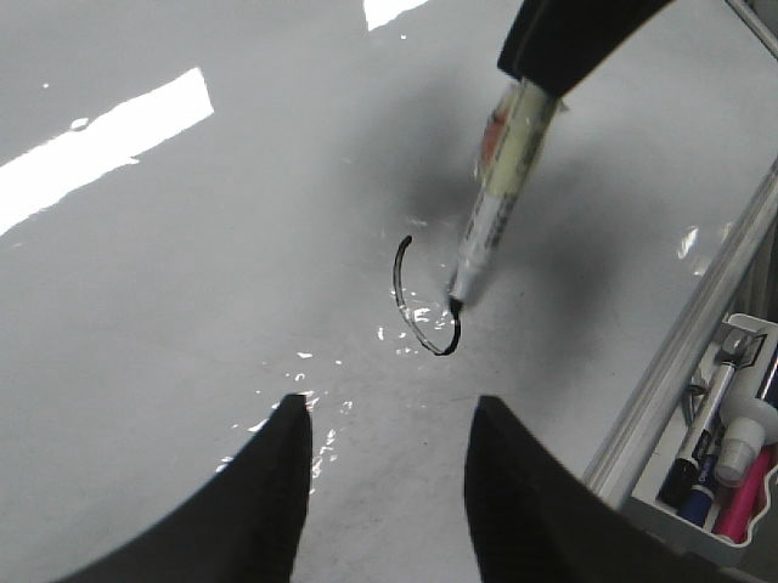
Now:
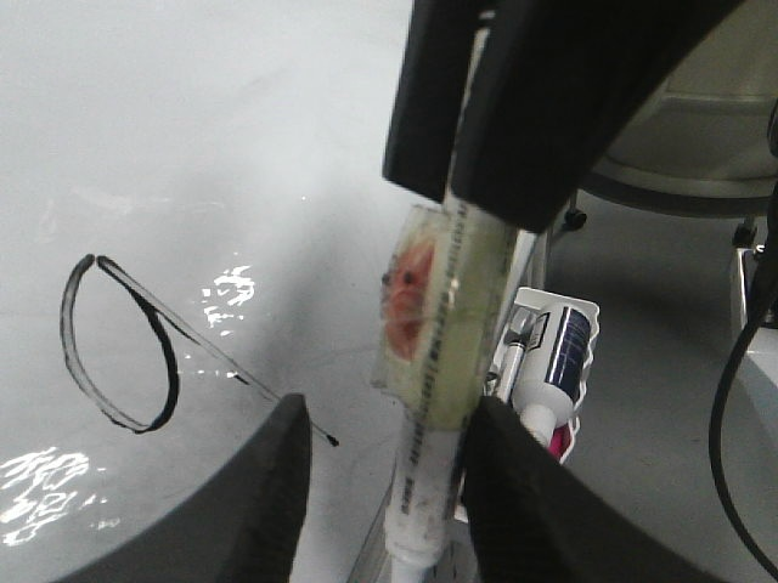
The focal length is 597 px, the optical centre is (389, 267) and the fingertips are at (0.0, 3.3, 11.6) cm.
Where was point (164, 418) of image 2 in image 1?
[451, 349]
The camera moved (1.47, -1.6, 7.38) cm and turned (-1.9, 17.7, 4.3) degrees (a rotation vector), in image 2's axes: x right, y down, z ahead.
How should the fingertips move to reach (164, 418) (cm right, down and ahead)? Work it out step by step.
Match in image 1: (451, 349)
Lens distortion: small
With the camera's turn undone = (451, 349) rotated by (1.9, -17.7, -4.3) degrees = (270, 332)
Disparity in x = 270 - 164 = 106 px
Pixels from centre = 270 - 389 = -119 px
Depth = (focal length × move right - pixels from centre × move ahead) / disparity = (597 × 1.47 - (-119) × 7.38) / 106 = (877.59 - (-878.22)) / 106 = 1755.81 / 106 = 16.6 cm
Right of the camera = (x - centre x) × depth / focal length = (164 - 389) × 16.6 / 597 = -6.3 cm
Down from the camera = (y - centre y) × depth / focal length = (418 - 267) × 16.6 / 597 = 4.2 cm
Offset = (right, down, depth) - fingertips = (-6.3, 4.2, 16.6) - (0.0, 3.3, 11.6) = (-6.3, 0.9, 5.0) cm
Is that point where the fingertips would close? no
